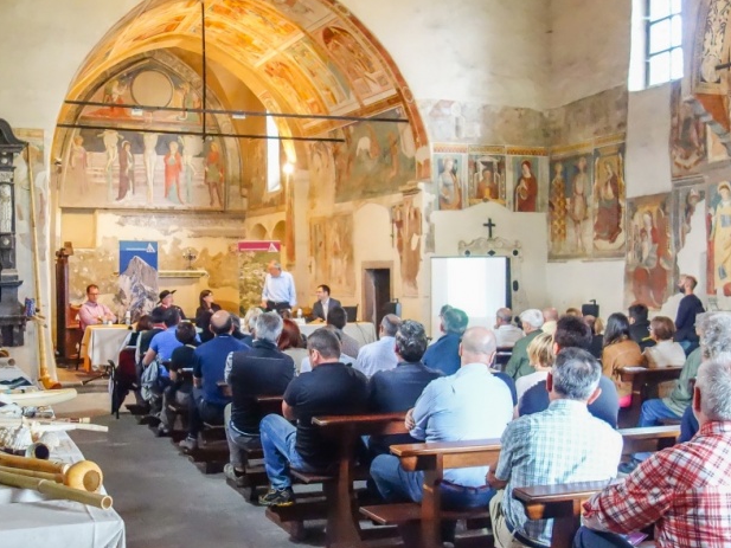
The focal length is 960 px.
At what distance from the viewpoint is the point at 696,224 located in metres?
13.4

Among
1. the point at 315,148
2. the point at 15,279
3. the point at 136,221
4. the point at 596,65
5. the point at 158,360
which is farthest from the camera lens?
the point at 136,221

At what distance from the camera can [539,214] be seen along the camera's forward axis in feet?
54.6

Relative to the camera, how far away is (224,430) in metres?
8.72

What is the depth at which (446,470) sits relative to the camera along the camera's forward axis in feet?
16.5

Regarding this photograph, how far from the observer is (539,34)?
55.3 feet

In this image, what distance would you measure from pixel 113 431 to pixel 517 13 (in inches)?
404

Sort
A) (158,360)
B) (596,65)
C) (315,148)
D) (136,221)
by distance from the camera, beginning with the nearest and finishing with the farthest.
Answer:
(158,360)
(596,65)
(315,148)
(136,221)

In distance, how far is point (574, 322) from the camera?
6.25m

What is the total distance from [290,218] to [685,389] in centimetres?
1500

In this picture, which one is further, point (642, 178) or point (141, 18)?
point (141, 18)

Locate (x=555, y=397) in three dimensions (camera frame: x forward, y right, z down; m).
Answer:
(3.98, 0.79, 0.51)

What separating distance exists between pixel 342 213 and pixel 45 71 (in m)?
6.74

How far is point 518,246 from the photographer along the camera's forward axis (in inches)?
648

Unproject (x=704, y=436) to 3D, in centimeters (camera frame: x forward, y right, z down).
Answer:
(308, 109, 52)

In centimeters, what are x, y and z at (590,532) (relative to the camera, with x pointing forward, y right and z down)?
(332, 78, 90)

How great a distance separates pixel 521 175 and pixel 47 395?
11922mm

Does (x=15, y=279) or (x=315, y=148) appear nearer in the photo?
(x=15, y=279)

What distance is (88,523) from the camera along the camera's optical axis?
3.18 meters

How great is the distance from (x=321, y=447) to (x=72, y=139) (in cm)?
1933

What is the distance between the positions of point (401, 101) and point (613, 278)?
183 inches

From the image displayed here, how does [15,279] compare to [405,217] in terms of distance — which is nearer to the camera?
[15,279]

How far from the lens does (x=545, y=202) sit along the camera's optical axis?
16648 millimetres
